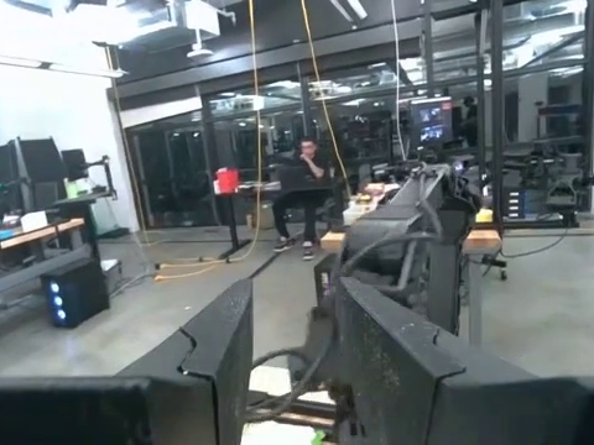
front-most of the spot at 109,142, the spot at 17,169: spot at 17,169
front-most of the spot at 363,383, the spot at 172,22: spot at 363,383
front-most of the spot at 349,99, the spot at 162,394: spot at 162,394
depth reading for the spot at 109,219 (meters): 5.47
